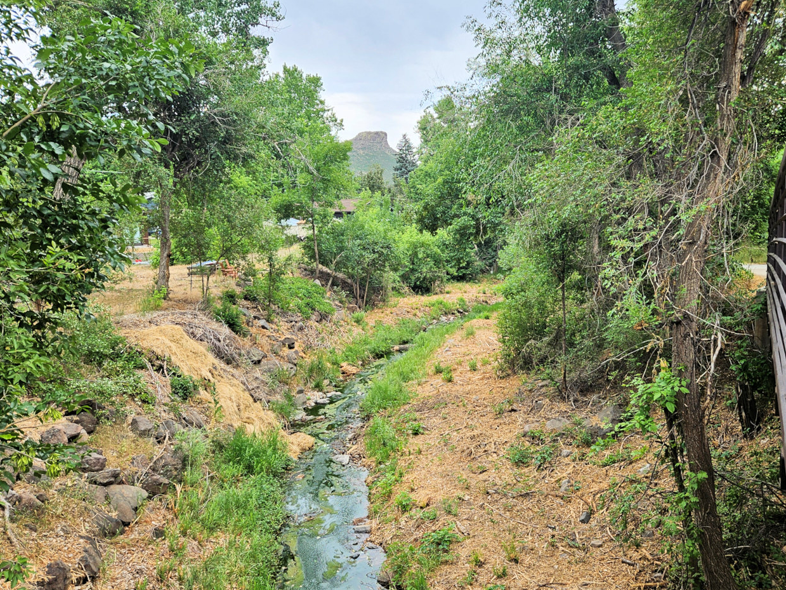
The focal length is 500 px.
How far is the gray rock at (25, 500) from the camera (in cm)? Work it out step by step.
Opposite edges: (6, 500), (42, 502)
Actual size ≈ 35.9 cm
Apparent size = √((42 - 6)² + (502 - 500)²) = 36 px
Depth = focal length × actual size / apparent size = 500 × 35.9 / 36 = 498.6 cm
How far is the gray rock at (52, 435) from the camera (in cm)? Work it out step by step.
Opposite edges: (40, 437), (67, 437)
Actual size ≈ 31.7 cm
Apparent size = 67 - 40 = 27 px
Depth = focal length × actual size / apparent size = 500 × 31.7 / 27 = 587.0 cm
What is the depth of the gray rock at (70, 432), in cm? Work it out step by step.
Opposite edges: (53, 425), (86, 437)
Actual size ≈ 43.2 cm
Apparent size = √((86 - 53)² + (437 - 425)²) = 35 px
Depth = focal length × actual size / apparent size = 500 × 43.2 / 35 = 617.1 cm
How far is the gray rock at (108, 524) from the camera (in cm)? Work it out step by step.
Opposite edges: (93, 524), (123, 525)
Actual size ≈ 33.1 cm
Apparent size = √((123 - 93)² + (525 - 524)²) = 30 px
Depth = focal length × actual size / apparent size = 500 × 33.1 / 30 = 551.7 cm
